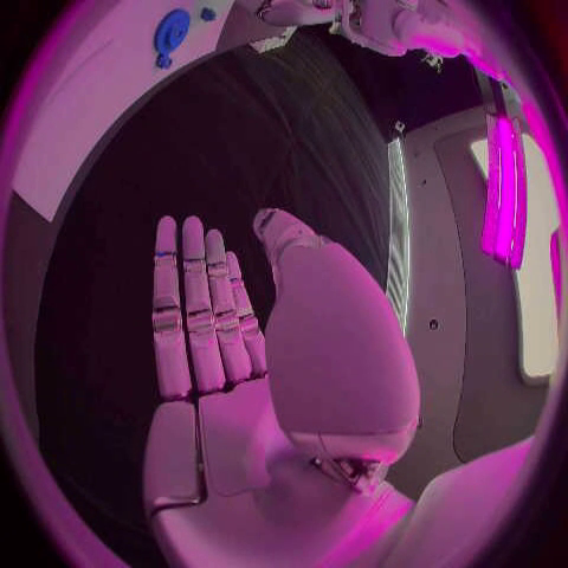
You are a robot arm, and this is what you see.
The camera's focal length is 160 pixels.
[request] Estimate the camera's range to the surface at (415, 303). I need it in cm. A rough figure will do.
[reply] 112 cm from the camera.
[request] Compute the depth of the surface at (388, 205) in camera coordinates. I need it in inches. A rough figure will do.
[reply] I'd estimate 56 in.
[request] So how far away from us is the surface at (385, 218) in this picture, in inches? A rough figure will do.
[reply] That's 52 in.
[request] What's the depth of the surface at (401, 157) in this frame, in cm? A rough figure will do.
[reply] 152 cm or so.
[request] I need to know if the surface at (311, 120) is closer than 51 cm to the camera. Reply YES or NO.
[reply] NO
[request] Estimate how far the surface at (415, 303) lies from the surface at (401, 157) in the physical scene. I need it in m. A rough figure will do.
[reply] Approximately 1.62 m.
